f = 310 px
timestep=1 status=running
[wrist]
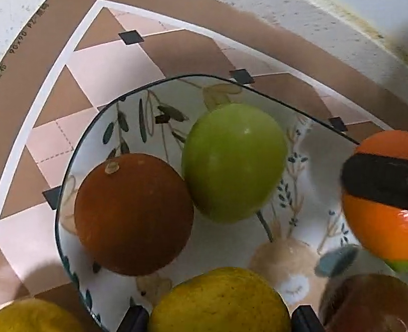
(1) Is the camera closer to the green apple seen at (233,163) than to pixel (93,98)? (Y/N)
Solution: Y
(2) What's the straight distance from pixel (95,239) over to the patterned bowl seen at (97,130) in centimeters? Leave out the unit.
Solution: 6.1
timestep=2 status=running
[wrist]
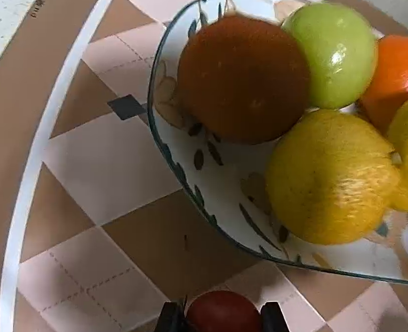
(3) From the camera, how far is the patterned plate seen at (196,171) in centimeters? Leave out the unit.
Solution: 12.5
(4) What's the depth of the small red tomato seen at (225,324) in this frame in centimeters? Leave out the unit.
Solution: 10.1
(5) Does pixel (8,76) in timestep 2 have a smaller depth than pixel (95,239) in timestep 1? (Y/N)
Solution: N
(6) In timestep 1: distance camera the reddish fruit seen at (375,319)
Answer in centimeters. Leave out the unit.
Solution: 13.1
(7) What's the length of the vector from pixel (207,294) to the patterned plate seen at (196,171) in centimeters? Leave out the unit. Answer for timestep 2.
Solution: 4.9
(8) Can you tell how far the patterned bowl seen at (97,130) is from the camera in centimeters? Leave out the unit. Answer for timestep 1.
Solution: 15.5
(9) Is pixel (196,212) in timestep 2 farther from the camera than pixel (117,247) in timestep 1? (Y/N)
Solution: Y
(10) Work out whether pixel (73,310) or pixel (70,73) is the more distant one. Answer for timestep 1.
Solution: pixel (70,73)
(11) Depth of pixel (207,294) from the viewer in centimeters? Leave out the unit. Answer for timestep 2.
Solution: 11.1
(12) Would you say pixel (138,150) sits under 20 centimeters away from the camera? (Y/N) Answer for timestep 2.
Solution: Y
